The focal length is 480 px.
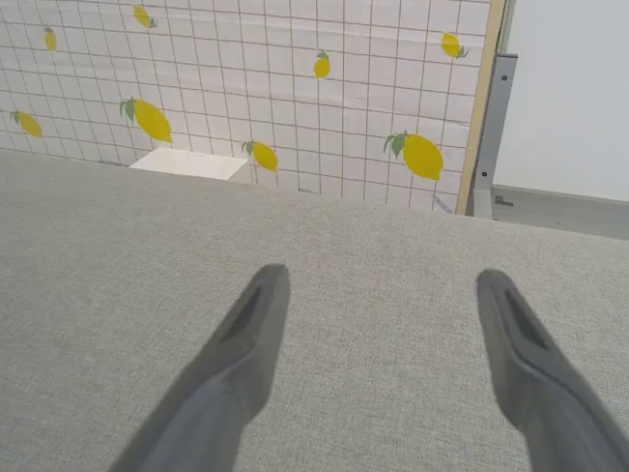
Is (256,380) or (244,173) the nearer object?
(256,380)

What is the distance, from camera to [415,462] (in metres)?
0.229

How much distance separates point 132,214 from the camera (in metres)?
0.429

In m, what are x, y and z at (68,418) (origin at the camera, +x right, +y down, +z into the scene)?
(-0.126, 0.094, 0.258)

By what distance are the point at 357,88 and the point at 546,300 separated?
2.108ft

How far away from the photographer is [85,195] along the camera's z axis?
18.18 inches

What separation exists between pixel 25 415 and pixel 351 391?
170mm

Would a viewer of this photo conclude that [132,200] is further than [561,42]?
No

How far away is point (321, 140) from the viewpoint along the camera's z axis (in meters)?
0.956

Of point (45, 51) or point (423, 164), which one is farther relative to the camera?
point (45, 51)

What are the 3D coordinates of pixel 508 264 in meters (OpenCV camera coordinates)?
(0.155, 0.023, 0.366)

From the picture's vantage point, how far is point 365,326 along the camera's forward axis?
0.305 m

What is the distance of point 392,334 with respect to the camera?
0.985 ft

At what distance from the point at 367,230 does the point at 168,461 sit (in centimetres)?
35.0

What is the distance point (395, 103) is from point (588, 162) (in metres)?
0.472

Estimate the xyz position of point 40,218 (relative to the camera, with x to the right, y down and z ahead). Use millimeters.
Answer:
(-227, -15, 422)

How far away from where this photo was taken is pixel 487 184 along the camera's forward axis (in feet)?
3.435

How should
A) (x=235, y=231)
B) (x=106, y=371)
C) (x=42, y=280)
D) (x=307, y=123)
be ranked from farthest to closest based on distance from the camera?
1. (x=307, y=123)
2. (x=235, y=231)
3. (x=42, y=280)
4. (x=106, y=371)

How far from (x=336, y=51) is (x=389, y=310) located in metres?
0.656

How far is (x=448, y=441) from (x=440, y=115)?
0.715m

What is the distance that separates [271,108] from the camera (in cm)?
95.6

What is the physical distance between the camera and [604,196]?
101.4cm

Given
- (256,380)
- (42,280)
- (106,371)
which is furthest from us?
(42,280)
